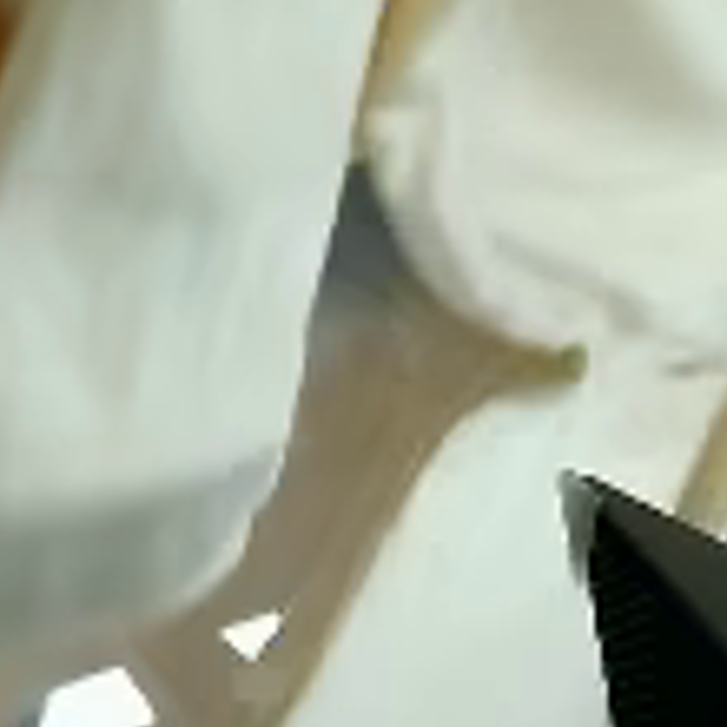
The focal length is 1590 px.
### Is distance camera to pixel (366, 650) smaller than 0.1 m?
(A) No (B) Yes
(A)

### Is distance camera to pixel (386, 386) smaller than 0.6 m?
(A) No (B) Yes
(B)

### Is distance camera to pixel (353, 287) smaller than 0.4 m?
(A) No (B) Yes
(B)

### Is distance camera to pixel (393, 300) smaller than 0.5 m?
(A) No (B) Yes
(B)

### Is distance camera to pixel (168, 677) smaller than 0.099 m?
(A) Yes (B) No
(B)

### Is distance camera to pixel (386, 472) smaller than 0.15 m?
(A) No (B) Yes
(A)

